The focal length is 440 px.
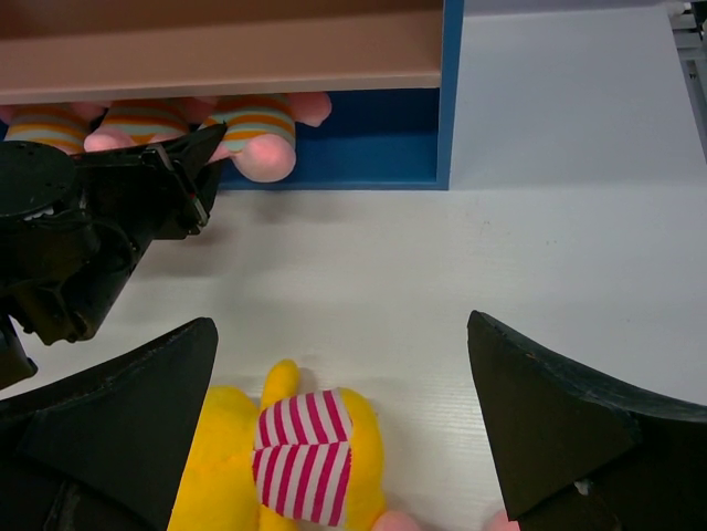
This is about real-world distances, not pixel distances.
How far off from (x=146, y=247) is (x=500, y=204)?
0.307 m

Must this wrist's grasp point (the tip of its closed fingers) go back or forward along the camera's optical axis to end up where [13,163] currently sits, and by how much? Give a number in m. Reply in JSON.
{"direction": "forward", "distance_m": 0.064}

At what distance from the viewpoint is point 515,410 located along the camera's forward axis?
0.104 meters

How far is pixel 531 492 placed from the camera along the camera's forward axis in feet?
0.312

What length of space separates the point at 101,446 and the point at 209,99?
40.4 cm

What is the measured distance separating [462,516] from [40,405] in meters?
0.311

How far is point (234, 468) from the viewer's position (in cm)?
27.5

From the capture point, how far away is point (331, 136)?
0.457m

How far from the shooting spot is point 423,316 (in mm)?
376

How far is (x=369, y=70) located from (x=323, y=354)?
0.227m

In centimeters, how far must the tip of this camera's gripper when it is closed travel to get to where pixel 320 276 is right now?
25.9

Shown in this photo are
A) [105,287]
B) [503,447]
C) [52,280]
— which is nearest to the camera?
[503,447]

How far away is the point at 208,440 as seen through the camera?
0.926ft

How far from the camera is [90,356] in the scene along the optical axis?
1.328ft

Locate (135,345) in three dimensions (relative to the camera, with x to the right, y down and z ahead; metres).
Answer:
(-0.205, 0.071, 0.403)

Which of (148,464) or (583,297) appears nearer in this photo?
(148,464)

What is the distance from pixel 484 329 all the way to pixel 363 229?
29.8 centimetres

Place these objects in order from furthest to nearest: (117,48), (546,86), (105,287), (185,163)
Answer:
(546,86) → (117,48) → (185,163) → (105,287)

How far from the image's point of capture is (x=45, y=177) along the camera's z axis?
0.698 feet

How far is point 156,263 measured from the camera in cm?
43.7

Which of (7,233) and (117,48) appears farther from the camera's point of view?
(117,48)

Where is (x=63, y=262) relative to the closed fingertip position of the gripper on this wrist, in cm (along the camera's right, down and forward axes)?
(-15.0, -2.2, 8.1)

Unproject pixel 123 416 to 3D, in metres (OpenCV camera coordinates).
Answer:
(-0.049, 0.031, 0.090)

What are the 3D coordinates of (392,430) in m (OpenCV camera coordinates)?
(0.029, 0.127, 0.342)

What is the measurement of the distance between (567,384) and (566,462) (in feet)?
0.047

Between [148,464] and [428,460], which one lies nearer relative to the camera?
[148,464]

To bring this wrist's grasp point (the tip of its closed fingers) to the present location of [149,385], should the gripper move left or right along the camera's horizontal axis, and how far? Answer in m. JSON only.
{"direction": "left", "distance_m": 0.043}
